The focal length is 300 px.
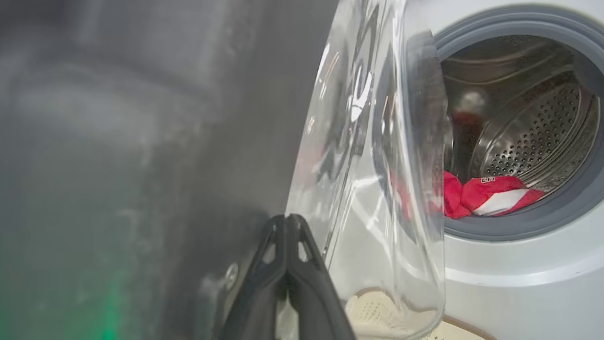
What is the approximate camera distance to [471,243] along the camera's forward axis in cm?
48.2

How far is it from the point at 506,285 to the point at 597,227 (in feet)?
0.492

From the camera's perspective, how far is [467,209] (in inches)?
19.48

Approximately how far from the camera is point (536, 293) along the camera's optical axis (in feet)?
1.447

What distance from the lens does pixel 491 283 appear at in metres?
0.471

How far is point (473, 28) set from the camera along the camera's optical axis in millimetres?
380

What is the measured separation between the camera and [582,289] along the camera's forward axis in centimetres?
40.8

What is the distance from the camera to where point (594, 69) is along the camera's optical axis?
0.341 metres

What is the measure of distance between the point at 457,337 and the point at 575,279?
0.703ft

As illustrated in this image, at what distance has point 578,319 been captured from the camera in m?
0.413

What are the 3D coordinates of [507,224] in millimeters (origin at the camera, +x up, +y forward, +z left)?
(-88, 464, -332)

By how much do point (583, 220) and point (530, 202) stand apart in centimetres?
7.3

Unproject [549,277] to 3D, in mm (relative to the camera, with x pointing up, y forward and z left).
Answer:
(-165, 431, -380)

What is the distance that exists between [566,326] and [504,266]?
123 mm

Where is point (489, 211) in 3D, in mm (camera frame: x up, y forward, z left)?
(-69, 484, -313)

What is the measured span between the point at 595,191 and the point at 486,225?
0.474 ft

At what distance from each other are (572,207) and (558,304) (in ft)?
0.503

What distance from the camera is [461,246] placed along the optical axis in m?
0.490
